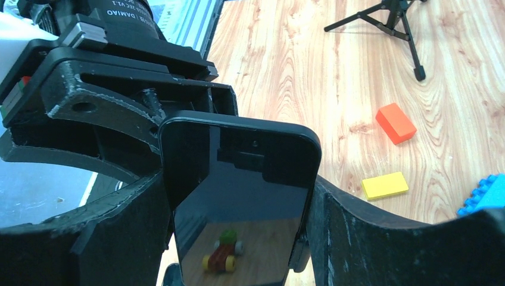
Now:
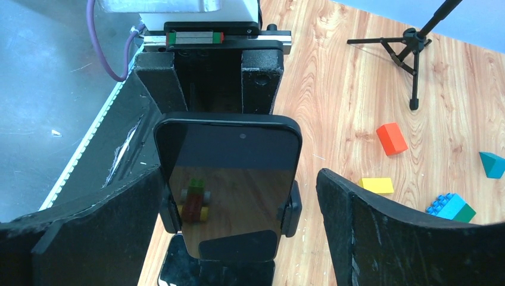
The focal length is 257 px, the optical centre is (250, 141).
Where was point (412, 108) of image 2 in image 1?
[419, 79]
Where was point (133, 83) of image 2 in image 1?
hidden
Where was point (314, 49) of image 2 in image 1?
[288, 50]
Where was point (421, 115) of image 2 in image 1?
[434, 83]
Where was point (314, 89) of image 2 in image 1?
[294, 92]
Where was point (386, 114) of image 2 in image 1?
[386, 94]
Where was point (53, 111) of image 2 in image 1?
[58, 180]
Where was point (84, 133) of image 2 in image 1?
[82, 194]
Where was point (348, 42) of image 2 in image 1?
[325, 29]
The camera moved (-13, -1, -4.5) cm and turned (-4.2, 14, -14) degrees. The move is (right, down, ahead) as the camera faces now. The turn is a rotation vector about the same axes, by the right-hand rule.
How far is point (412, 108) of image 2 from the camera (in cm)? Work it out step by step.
Same point in image 1: (419, 79)
Lens distortion: small
Without the rotation = (419, 79) rotated by (4.2, -14, 14) degrees = (353, 99)
Parallax in x = 353 - 412 = -59 px
Pixels from centre = 353 - 250 = 103 px
Depth = (focal length × move right - pixels from centre × move ahead) / parallax = (257 × (-13) - 103 × (-4.5)) / (-59) = (-3341 - (-463.5)) / (-59) = -2877.5 / (-59) = 48.8 cm
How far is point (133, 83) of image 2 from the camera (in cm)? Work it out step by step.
Same point in image 1: hidden, so can't triangulate
Estimated depth ≈ 43.3 cm
